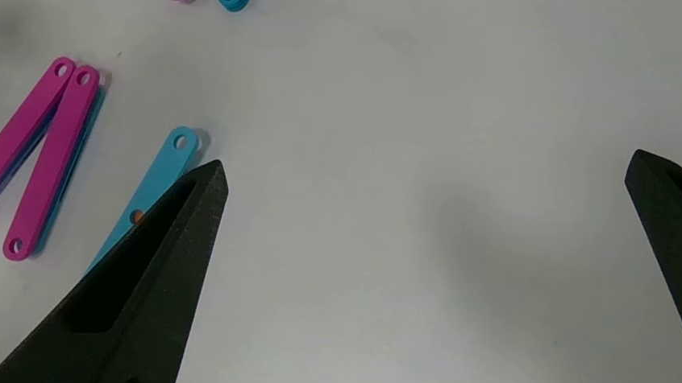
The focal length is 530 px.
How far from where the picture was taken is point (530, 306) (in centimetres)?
24.8

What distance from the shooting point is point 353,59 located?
0.313 meters

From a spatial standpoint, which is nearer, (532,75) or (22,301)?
(532,75)

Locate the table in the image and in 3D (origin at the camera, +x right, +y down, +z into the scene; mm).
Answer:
(472,58), at (75, -75, 291)

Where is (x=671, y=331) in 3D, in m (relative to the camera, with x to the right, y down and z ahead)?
(0.152, 0.065, 0.227)

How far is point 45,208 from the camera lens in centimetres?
33.4

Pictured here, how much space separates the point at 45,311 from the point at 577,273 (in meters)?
0.304

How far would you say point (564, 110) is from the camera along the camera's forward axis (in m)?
0.269

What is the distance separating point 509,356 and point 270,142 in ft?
0.580

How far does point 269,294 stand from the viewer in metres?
0.289

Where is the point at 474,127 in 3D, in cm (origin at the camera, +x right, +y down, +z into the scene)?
(7.3, -3.5, 28.1)

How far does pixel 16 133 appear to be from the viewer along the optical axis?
1.166ft

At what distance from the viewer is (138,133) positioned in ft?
1.125

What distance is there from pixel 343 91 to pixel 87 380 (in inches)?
9.95

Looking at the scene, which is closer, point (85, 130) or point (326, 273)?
point (326, 273)

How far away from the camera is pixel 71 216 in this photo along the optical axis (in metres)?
0.341

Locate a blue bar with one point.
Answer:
(148, 195)
